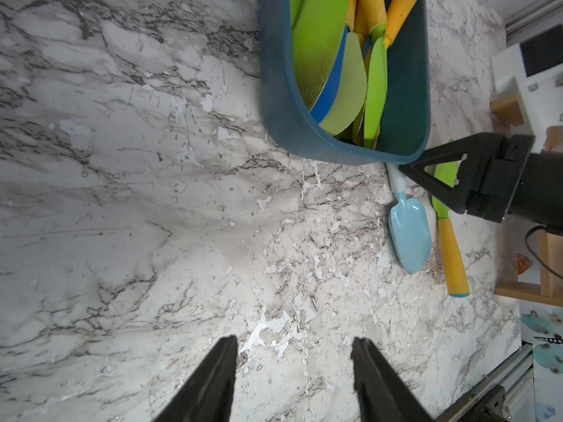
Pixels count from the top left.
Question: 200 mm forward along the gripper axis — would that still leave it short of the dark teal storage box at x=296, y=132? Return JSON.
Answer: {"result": false}

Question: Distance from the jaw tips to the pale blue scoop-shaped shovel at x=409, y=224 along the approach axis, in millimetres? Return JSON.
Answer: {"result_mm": 199}

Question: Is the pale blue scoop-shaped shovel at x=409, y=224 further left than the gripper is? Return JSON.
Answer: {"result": false}

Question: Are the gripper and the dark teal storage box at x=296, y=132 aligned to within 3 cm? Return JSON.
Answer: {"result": false}

